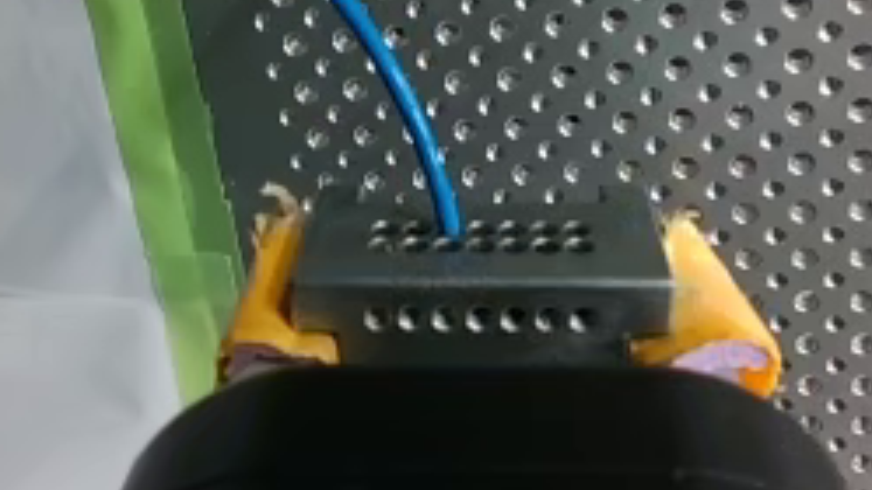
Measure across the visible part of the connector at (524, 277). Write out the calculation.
Real span ≈ 4.2 cm
Edge pixels: (295, 275), (667, 279)
Span in the image = √((667 − 295)² + (279 − 275)²) = 372 px
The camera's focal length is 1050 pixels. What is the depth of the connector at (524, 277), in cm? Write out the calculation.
Distance = focal length × real span / span in the image = 1050 × 4.2 / 372 = 11.9 cm
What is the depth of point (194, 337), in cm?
47.4
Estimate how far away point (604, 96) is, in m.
0.380
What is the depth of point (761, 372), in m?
0.123
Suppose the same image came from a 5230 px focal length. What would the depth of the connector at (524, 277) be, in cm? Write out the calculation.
Distance = focal length × real span / span in the image = 5230 × 4.2 / 372 = 59.0 cm
